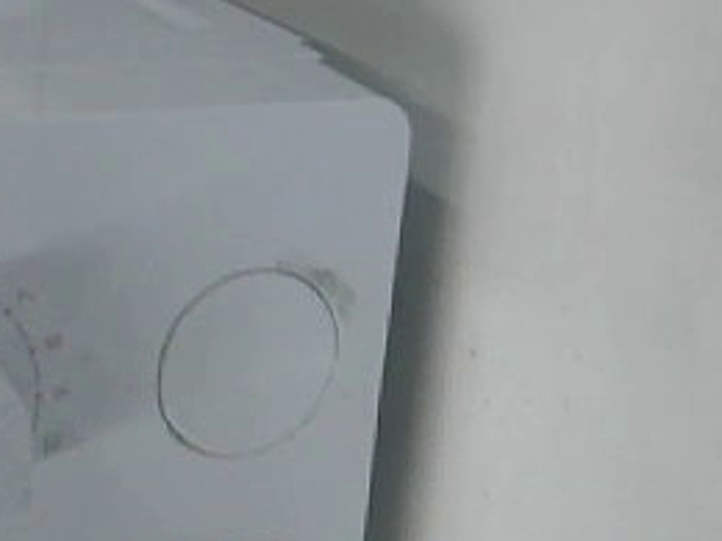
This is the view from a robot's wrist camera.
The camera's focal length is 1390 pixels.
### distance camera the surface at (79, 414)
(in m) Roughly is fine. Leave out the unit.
0.23

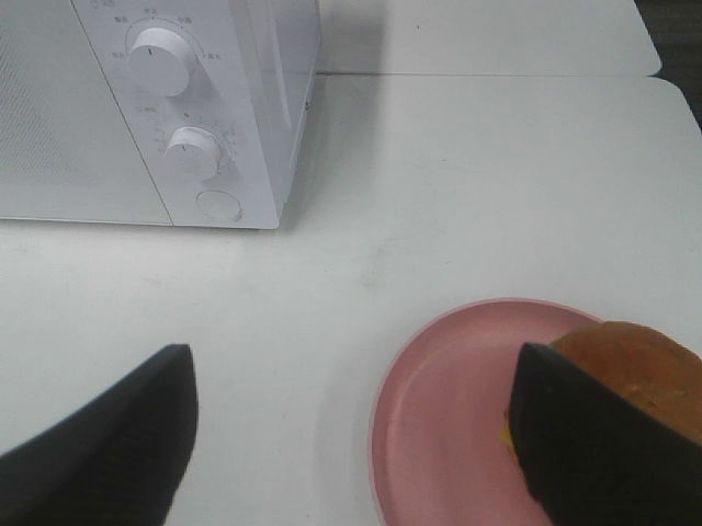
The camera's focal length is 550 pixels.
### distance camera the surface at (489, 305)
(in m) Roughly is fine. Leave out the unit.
0.40

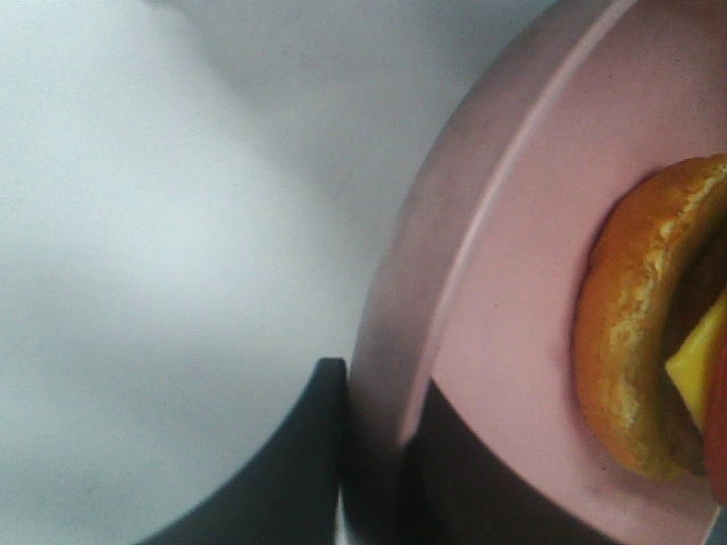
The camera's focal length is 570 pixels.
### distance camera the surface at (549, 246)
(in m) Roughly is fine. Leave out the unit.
0.15

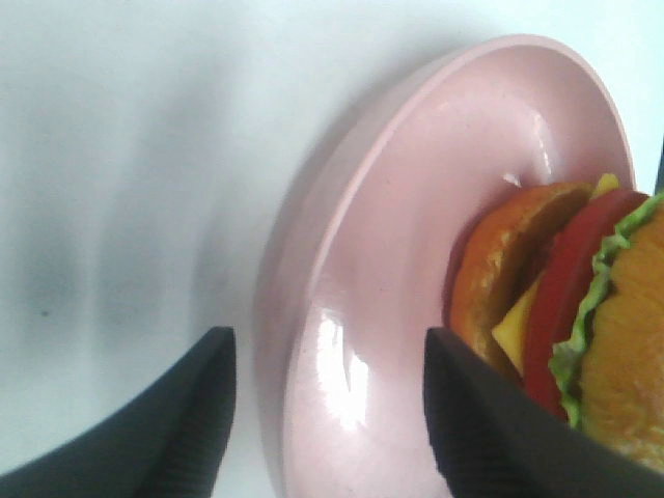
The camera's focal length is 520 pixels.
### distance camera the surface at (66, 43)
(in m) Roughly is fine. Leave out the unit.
0.11

